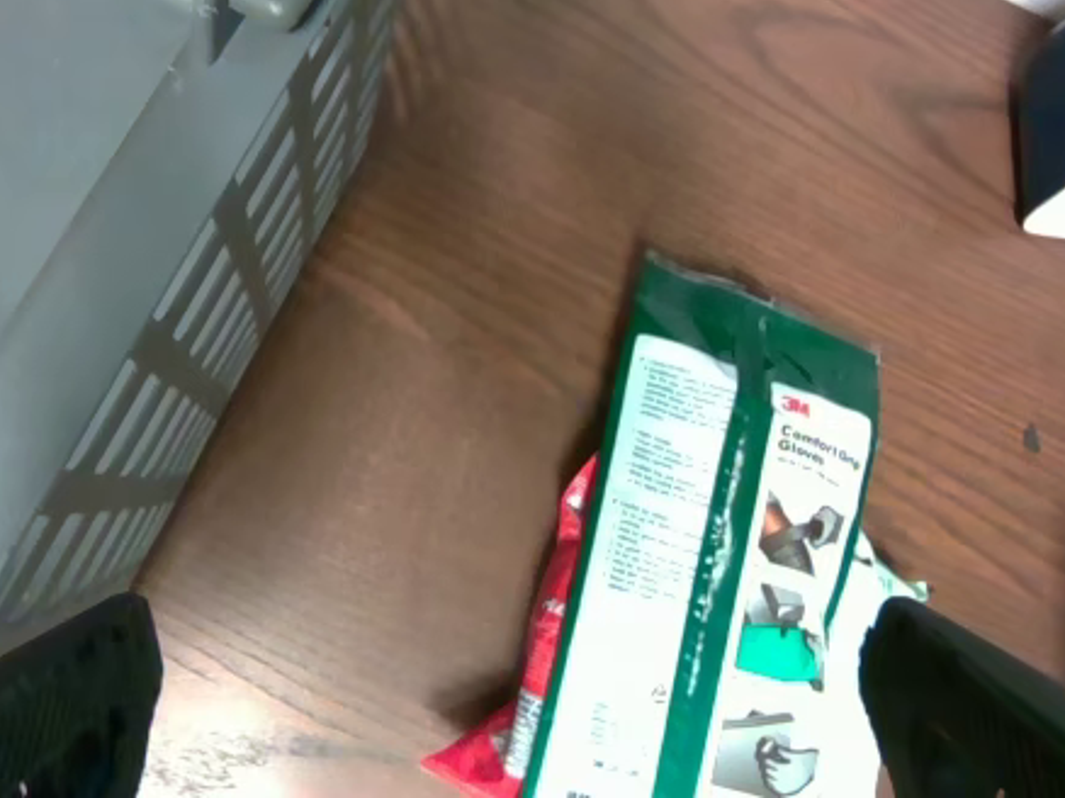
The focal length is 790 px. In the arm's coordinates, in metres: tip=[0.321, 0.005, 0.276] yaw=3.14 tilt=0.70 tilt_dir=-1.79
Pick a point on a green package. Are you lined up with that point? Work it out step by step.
Green package: pixel (723, 529)
Spot straight below the gripper: (392, 566)
Error right in the picture ≈ 0.144 m
Error up in the picture ≈ 0.017 m
Picture right, in the arm's axes = (cos(yaw), sin(yaw)) = (cos(3.14), sin(3.14)) = (-1.000, 0.002)
Picture up, in the arm's axes = (-sin(yaw), cos(yaw)) = (-0.002, -1.000)
Move = error right × picture right + error up × picture up = 0.144 × (-1.000, 0.002) + 0.017 × (-0.002, -1.000) = (-0.144, -0.017) m
New position = tip + move = (0.321, 0.005) + (-0.144, -0.017) = (0.177, -0.012) m
Distance to move = √((-0.144)² + (-0.017)²) = 0.145 m
Lined up (within 0.02 m)? 0.145 ≥ 0.02, so no
